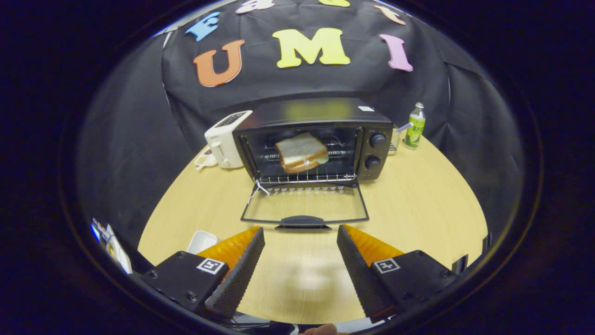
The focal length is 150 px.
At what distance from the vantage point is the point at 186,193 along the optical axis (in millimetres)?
398

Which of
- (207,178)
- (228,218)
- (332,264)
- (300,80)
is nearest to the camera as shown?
(332,264)

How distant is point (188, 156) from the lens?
0.759m

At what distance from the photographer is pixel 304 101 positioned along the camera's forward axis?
0.413 metres

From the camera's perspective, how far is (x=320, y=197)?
1.180ft

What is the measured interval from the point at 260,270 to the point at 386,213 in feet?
0.981

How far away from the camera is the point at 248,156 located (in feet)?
1.113

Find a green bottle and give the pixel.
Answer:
(417,126)

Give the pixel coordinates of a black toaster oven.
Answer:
(321, 139)

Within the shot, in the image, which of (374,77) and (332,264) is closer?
(332,264)

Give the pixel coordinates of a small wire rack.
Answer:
(395,139)

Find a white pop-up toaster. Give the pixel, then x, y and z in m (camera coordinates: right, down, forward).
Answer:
(225, 139), at (-0.225, -0.102, 0.394)

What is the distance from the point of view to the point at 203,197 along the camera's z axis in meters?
0.381

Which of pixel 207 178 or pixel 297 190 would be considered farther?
pixel 207 178

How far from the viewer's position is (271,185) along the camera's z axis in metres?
0.391

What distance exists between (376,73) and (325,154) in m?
0.626

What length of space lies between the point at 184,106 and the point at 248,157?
0.722 metres

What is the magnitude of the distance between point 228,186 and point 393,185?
1.576ft

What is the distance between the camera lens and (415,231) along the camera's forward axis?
229mm

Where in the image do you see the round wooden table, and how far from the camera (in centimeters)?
[418, 209], 27.3 centimeters

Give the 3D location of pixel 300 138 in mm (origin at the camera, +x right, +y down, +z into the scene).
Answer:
(-2, -94, 384)

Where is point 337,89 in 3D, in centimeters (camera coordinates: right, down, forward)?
(16.5, -42.9, 58.8)

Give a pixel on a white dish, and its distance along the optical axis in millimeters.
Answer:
(201, 242), 228 millimeters
